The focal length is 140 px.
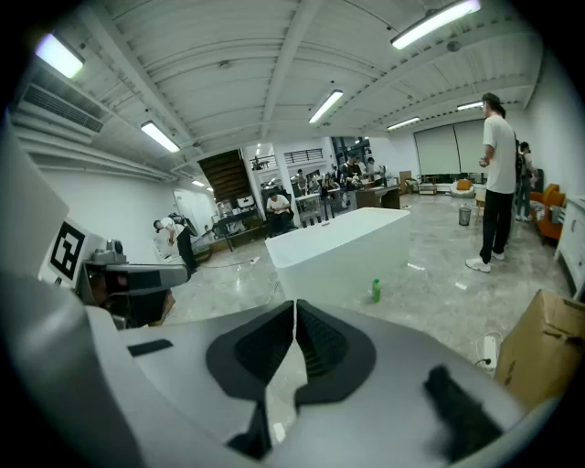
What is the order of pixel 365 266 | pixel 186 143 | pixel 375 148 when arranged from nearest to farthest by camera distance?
pixel 365 266 → pixel 186 143 → pixel 375 148

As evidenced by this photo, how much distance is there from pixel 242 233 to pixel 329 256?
3237mm

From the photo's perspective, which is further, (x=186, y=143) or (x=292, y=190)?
(x=292, y=190)

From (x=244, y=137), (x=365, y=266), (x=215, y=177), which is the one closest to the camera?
(x=365, y=266)

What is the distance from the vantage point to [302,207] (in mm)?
4557

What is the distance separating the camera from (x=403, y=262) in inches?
52.36

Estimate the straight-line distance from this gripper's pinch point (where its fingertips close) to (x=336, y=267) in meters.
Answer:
0.969

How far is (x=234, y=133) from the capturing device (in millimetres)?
3033

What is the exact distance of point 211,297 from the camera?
5.498 feet

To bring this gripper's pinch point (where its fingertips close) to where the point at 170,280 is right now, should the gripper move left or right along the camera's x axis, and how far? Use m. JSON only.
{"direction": "left", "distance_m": 0.144}

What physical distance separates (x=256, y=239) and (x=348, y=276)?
3276 mm

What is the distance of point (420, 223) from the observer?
6.918 ft

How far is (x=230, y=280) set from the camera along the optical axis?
203.0cm

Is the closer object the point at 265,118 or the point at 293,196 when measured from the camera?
the point at 265,118

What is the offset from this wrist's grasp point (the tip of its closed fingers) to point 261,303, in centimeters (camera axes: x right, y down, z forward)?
(-35.8, 71.2, 130.0)

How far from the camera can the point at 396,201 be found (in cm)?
235.5

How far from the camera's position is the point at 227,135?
3.000 metres

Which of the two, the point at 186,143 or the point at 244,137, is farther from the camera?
the point at 244,137

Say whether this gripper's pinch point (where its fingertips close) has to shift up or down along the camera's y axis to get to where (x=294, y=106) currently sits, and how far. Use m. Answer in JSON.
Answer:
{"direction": "up", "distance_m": 2.934}

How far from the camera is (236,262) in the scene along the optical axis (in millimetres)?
2648

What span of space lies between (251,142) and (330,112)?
233.1 centimetres

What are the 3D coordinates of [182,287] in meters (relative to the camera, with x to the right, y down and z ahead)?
(-2.130, 1.020, 2.090)

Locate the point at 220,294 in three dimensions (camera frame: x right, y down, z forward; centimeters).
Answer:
(-104.1, 85.8, 171.0)

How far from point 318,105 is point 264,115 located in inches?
50.98

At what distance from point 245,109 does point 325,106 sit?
5.320 feet

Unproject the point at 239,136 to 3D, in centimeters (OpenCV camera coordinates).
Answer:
(-154.7, -268.2, 320.8)

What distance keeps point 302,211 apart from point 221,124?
3298 mm
